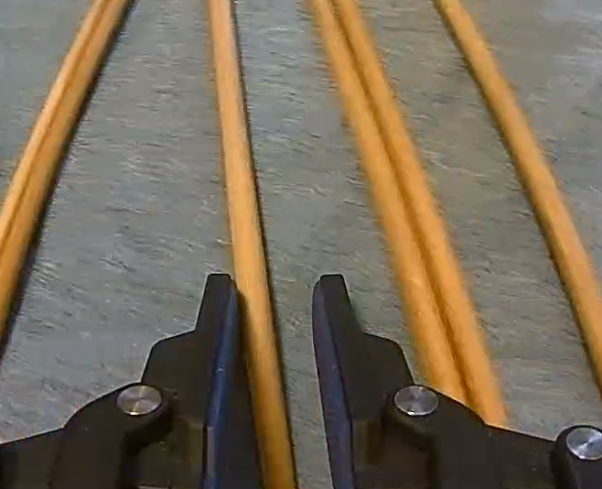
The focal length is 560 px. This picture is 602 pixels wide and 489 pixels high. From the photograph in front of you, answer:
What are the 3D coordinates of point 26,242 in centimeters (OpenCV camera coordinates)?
(-8.0, 0.2, 15.2)

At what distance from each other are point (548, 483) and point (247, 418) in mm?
73

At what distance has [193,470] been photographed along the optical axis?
2.91 inches

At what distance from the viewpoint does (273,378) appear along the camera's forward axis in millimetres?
125

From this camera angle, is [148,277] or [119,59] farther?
[119,59]

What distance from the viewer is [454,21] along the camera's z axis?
156mm

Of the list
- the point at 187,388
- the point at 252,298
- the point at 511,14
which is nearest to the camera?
the point at 187,388

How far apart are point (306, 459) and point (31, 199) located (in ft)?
0.353

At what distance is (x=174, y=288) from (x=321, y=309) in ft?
0.145

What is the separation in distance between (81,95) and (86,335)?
8.1 centimetres

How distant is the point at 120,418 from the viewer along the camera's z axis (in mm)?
78

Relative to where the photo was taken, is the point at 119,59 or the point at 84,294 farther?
the point at 119,59

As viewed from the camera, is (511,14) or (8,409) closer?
(8,409)

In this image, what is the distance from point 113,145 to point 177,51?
0.127 feet

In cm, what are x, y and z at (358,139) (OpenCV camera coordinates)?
(1.5, -2.7, 14.6)

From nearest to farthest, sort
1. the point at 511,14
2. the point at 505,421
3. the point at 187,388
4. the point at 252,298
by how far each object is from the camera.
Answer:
the point at 187,388 → the point at 505,421 → the point at 252,298 → the point at 511,14

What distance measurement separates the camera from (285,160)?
0.151 m

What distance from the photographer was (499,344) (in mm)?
124

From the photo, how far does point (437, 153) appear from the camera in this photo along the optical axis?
14.5 centimetres

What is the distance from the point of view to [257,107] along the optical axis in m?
0.160

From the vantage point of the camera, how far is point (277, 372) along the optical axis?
0.416 feet

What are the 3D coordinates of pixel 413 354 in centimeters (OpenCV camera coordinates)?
(2.5, 2.6, 12.5)

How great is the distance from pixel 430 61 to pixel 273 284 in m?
0.080
